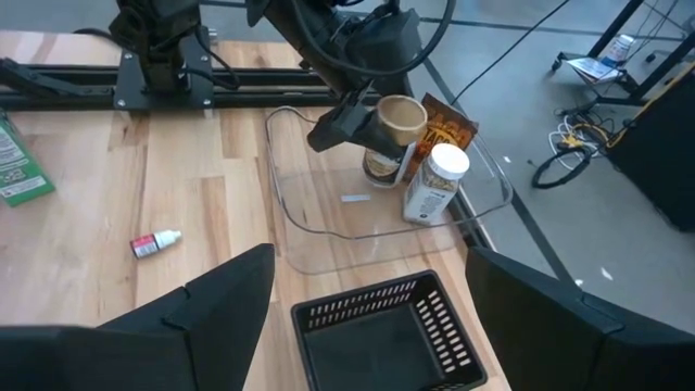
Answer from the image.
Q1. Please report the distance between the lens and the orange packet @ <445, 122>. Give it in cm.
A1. 43

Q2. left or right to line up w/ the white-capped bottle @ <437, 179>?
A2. right

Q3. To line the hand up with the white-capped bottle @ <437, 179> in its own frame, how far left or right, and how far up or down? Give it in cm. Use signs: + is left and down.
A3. [-9, 6]

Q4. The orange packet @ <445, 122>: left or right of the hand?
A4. right

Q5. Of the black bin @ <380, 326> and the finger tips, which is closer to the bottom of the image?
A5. the black bin @ <380, 326>

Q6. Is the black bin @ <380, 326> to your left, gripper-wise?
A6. nope

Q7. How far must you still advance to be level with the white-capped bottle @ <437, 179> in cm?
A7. 28

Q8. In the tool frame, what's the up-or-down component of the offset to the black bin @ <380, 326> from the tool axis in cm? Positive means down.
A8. 20

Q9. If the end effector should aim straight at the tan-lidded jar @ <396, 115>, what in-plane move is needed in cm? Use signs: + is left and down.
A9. [-5, 0]

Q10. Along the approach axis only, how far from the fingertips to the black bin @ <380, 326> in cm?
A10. 21

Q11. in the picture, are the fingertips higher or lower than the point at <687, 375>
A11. higher

